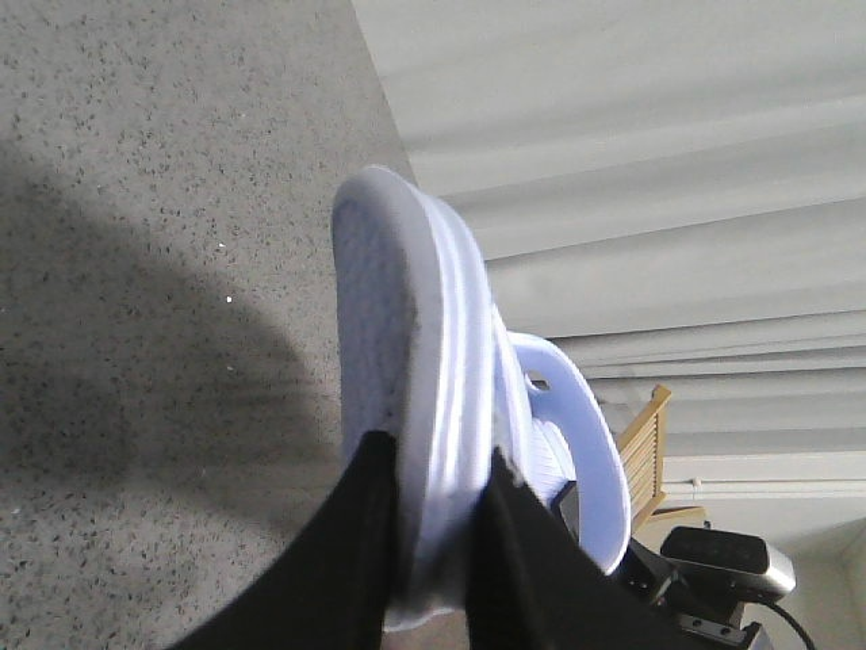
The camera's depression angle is 14 deg.
